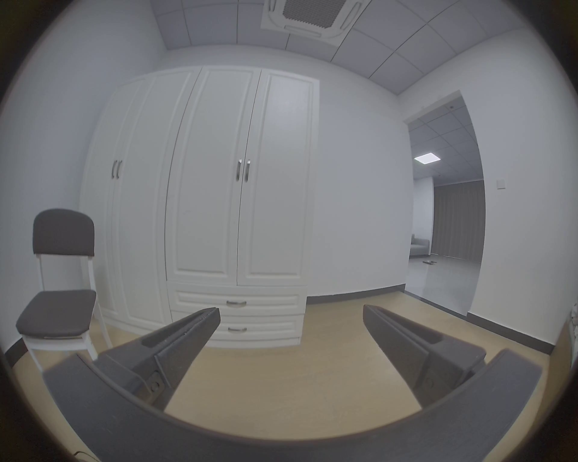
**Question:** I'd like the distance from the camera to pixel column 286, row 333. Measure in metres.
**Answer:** 0.86 m or so.

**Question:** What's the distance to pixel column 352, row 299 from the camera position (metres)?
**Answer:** I'd say 1.60 m.

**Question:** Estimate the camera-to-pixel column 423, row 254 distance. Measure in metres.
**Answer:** 4.22 m, roughly.

